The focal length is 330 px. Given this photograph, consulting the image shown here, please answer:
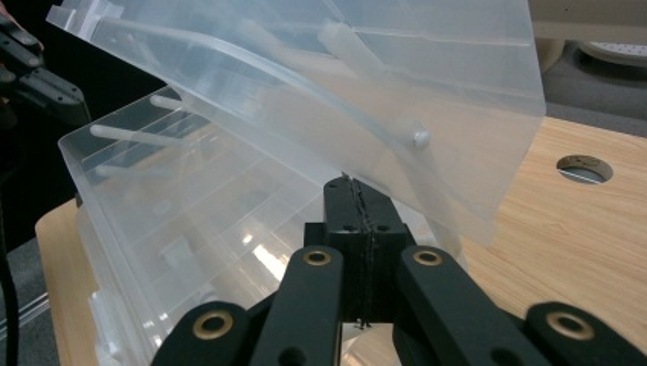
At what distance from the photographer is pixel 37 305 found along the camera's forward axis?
113.6cm

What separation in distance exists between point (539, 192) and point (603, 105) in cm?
133.8

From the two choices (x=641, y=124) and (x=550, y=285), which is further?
(x=641, y=124)

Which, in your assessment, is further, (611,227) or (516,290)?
(611,227)

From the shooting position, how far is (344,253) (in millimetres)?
82

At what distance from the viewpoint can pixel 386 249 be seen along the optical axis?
0.268 feet

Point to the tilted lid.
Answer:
(366, 69)

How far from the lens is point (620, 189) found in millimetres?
328

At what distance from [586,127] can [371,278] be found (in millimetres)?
456

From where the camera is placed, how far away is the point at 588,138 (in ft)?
1.28

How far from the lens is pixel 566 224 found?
1.025ft

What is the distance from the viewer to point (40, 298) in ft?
3.77

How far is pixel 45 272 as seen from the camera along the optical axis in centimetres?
41.7

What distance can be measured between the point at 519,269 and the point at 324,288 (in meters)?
0.29

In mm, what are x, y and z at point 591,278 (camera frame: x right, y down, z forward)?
(221, 79, 271)

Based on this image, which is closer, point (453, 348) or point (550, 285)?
point (453, 348)

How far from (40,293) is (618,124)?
7.117ft

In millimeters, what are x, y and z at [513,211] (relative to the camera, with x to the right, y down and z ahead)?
(194, 29, 337)
